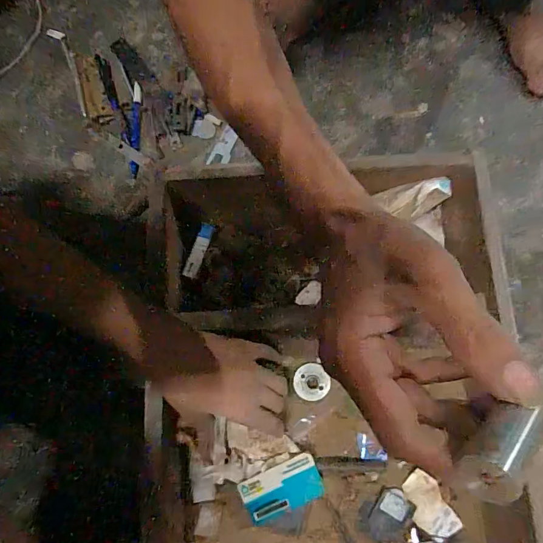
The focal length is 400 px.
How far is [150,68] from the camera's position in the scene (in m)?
0.567

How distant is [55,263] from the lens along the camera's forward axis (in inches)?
18.57

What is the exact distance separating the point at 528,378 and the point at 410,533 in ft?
1.226

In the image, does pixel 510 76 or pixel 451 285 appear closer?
pixel 451 285

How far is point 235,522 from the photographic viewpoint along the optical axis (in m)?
0.430

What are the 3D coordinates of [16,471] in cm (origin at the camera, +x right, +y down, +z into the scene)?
(-26.4, 20.7, 41.1)

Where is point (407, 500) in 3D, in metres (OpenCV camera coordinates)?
(0.149, 0.251, 0.435)

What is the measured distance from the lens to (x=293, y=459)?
0.430 metres

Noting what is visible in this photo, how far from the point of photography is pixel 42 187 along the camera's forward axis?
52.1cm

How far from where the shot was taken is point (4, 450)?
41.2 centimetres

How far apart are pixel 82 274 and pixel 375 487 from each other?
0.413 m

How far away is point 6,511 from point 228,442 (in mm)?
228

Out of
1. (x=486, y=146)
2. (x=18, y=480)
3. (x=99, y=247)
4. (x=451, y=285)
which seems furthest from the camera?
(x=486, y=146)

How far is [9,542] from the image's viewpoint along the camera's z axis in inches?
15.54

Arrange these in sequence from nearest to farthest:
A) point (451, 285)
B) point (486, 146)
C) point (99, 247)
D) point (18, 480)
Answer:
1. point (451, 285)
2. point (18, 480)
3. point (99, 247)
4. point (486, 146)

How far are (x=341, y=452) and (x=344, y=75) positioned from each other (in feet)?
1.588

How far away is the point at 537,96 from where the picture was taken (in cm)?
55.3

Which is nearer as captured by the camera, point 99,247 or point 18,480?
point 18,480

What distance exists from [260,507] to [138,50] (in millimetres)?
615

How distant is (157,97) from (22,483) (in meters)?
0.491

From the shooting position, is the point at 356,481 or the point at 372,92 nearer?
the point at 356,481

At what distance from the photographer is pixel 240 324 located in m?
0.485

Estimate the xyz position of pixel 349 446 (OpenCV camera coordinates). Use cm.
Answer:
(8.9, 19.9, 45.1)
